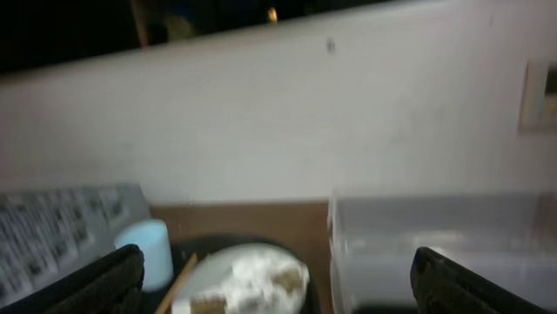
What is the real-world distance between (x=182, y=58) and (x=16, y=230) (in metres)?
0.486

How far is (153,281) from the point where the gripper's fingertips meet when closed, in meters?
0.425

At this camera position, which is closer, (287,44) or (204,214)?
(287,44)

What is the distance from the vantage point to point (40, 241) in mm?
514

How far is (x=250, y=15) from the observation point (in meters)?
0.577

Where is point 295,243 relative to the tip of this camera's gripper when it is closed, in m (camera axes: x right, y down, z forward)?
(0.035, 0.125, 0.422)

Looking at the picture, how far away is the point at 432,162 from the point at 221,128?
18.38 inches

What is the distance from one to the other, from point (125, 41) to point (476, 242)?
0.804m

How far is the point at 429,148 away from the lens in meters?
0.582

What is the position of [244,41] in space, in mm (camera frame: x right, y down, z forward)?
(-67, -240, 588)

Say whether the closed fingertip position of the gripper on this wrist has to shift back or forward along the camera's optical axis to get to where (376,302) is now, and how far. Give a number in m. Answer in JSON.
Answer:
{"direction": "forward", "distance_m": 0.227}

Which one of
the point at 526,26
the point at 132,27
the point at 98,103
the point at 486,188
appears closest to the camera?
the point at 526,26

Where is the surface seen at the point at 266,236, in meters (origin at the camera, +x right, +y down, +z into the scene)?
(-0.018, 0.156, 0.552)

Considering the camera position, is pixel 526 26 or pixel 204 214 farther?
pixel 204 214

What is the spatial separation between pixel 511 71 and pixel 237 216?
0.608 meters

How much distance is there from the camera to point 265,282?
361mm

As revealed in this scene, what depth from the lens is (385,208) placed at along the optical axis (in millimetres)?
468

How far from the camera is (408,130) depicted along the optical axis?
57.9 centimetres

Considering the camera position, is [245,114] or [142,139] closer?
[245,114]

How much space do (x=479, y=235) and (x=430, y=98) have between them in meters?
0.264

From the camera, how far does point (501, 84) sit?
0.517 m

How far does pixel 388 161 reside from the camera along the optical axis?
1.994 feet

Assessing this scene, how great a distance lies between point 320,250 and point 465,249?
0.223 meters

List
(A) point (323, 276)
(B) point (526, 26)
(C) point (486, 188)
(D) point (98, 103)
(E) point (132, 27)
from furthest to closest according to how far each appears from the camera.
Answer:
(D) point (98, 103), (E) point (132, 27), (C) point (486, 188), (B) point (526, 26), (A) point (323, 276)

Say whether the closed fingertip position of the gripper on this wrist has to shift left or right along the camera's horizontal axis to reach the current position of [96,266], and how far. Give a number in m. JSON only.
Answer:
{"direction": "left", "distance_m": 0.047}

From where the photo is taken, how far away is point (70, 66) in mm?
690

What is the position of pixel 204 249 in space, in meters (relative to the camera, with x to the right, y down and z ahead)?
(-0.132, 0.173, 0.522)
